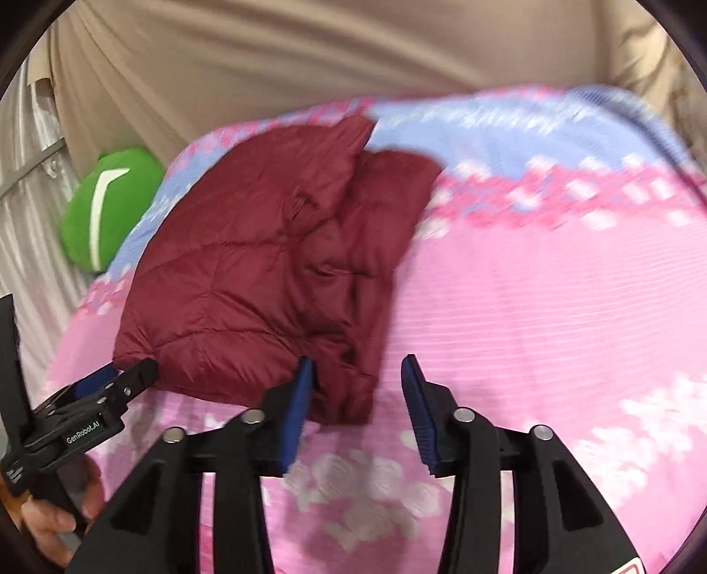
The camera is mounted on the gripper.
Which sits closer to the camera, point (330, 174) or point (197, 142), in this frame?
point (330, 174)
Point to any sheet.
(552, 309)
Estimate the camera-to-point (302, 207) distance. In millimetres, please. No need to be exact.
154
